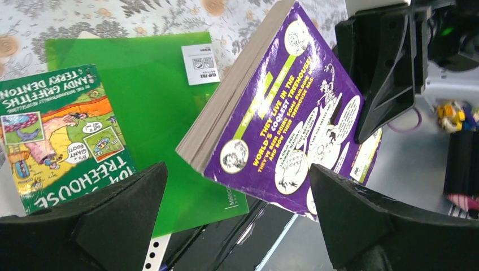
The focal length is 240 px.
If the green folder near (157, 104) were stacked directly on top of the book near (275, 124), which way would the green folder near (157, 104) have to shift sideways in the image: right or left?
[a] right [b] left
a
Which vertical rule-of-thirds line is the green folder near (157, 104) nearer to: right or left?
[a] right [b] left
b
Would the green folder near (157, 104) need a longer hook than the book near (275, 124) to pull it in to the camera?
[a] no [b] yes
b
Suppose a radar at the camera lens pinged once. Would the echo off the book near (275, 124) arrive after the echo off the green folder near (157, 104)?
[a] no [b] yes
a
